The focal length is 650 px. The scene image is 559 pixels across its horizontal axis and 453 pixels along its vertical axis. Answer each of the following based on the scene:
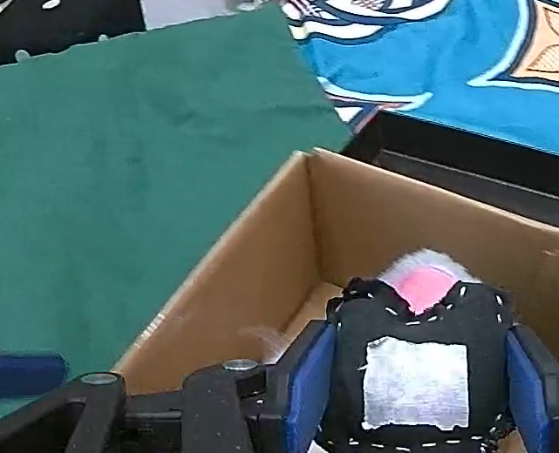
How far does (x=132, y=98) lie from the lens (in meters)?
0.549

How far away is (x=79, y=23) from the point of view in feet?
3.716

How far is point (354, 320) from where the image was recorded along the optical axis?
132 mm

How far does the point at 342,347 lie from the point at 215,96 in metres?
0.427

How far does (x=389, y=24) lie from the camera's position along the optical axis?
0.570 metres

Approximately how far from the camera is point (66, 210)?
1.512ft

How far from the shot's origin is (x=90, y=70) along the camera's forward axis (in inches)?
23.09

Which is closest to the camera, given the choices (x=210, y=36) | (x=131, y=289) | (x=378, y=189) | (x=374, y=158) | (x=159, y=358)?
(x=159, y=358)

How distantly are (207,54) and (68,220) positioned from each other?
8.34 inches

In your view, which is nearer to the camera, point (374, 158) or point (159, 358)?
point (159, 358)

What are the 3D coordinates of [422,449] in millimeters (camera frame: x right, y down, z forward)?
(26, 43, 118)

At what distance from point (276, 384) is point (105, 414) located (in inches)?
1.12

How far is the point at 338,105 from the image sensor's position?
0.501 m

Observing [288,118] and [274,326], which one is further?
[288,118]

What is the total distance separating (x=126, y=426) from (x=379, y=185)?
0.711 feet

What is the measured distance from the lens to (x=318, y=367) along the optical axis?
4.52 inches

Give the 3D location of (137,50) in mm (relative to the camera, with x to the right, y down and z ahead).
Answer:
(-141, -165, 599)

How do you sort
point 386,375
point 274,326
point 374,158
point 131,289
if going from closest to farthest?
point 386,375 → point 274,326 → point 131,289 → point 374,158

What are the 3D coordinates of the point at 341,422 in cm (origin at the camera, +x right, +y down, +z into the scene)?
(1.1, 3.9, 12.5)

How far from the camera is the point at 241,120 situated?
0.504 m

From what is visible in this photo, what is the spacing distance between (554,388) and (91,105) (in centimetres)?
51.6

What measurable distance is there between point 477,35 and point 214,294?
387mm

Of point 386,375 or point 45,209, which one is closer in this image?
point 386,375
